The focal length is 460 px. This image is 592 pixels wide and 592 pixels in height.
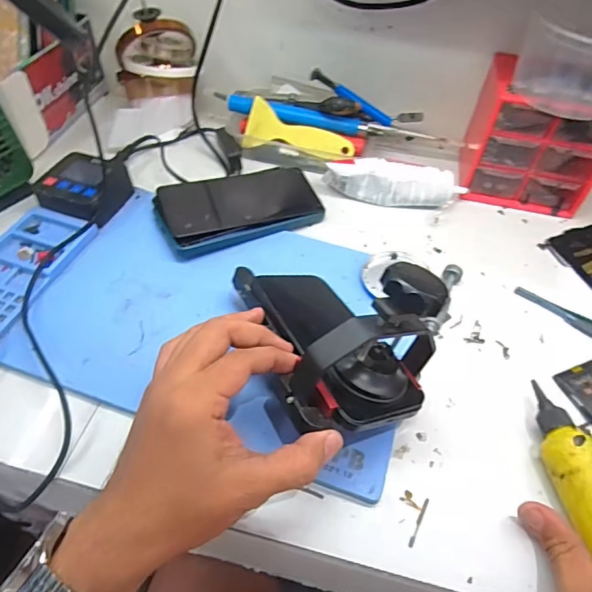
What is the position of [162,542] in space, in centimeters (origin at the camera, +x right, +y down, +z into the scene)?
(-7.0, 12.9, 24.1)

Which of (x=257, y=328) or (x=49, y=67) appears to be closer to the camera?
(x=257, y=328)

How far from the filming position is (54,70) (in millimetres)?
523

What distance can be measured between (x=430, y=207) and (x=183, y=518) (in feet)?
1.264

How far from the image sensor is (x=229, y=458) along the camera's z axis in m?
0.255

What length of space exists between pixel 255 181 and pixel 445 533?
0.654 metres

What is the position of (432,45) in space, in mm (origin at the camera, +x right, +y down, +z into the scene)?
(149, -274, 503)

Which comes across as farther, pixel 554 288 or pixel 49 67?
pixel 49 67

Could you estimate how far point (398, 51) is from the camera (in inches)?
20.09

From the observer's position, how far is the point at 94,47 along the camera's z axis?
580mm

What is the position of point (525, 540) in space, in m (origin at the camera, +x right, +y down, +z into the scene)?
(0.146, 0.155, 0.293)

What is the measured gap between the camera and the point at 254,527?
0.298m

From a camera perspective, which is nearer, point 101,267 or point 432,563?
point 432,563

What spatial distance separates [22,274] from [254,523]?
287 millimetres

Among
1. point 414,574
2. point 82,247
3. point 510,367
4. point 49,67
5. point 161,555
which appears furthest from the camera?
point 49,67

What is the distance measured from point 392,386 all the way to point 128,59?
0.464 metres

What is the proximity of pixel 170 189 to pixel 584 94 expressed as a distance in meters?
0.405

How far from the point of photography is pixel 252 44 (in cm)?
55.4

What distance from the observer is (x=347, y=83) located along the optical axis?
52.7cm

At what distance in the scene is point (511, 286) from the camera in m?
0.436

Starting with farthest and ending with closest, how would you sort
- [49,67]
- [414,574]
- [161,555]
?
[49,67], [414,574], [161,555]

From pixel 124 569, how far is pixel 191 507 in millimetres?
44

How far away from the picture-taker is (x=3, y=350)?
0.357 meters
